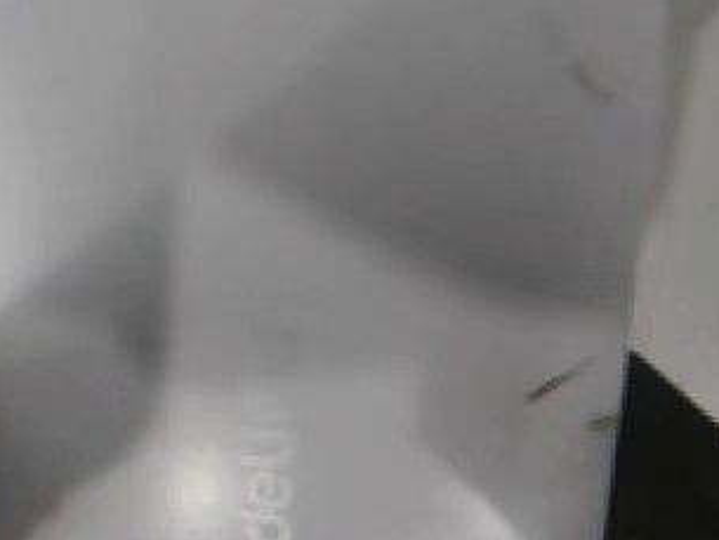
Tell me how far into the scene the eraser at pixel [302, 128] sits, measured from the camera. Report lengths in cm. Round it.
9
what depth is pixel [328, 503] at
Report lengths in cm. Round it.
11
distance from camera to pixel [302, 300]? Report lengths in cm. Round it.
10
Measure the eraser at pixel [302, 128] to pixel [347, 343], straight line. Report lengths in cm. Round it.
2
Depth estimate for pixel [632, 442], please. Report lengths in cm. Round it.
10
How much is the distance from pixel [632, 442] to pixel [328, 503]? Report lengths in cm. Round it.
3
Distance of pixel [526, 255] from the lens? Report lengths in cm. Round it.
10
